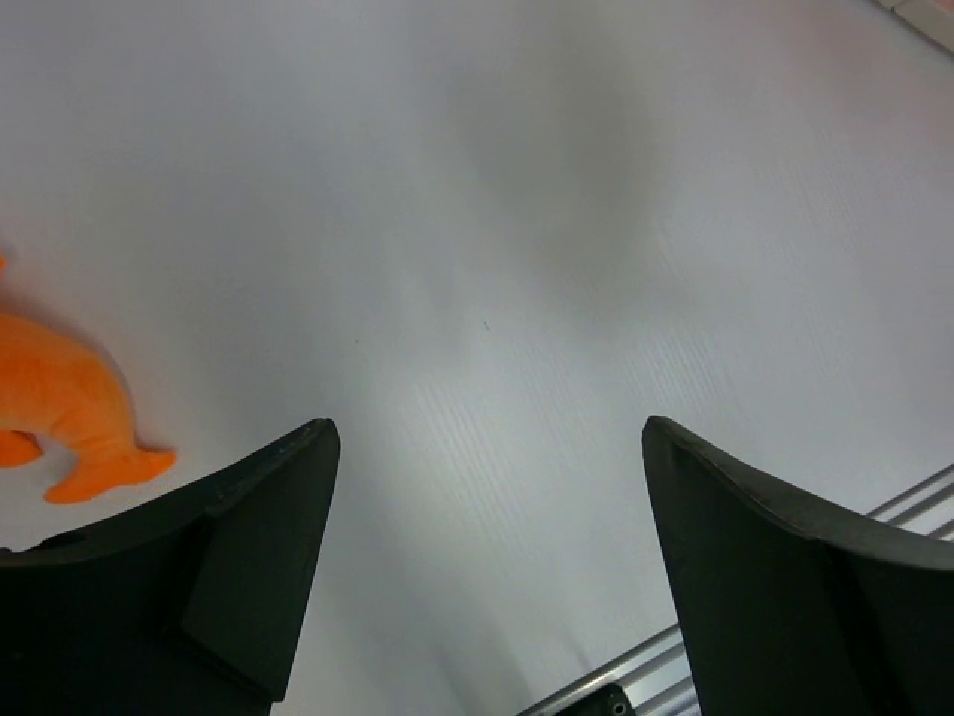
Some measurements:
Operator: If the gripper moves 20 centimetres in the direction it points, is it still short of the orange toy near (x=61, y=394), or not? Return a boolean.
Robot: false
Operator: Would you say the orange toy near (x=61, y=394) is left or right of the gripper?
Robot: left
